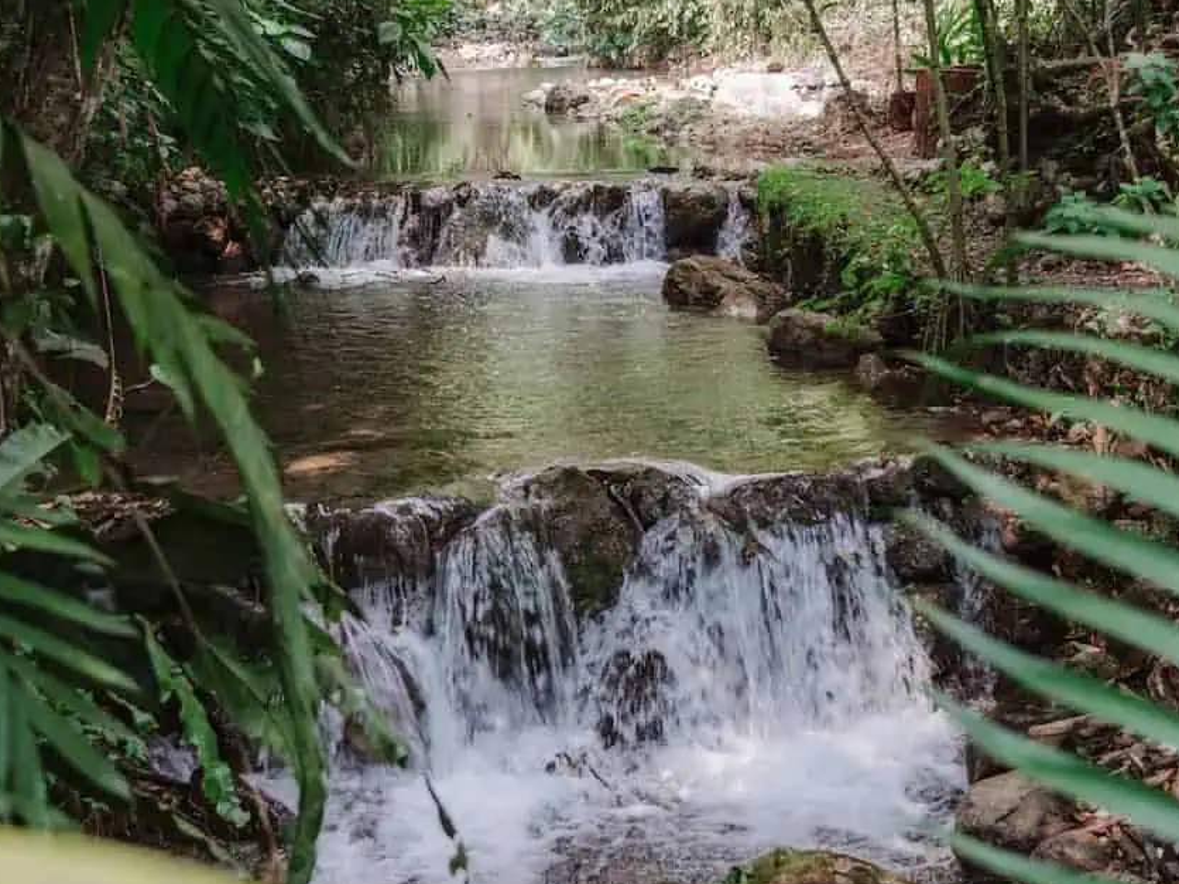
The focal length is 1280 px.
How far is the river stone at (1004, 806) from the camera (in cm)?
367.2
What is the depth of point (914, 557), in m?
4.988
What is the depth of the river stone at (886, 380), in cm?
620.7
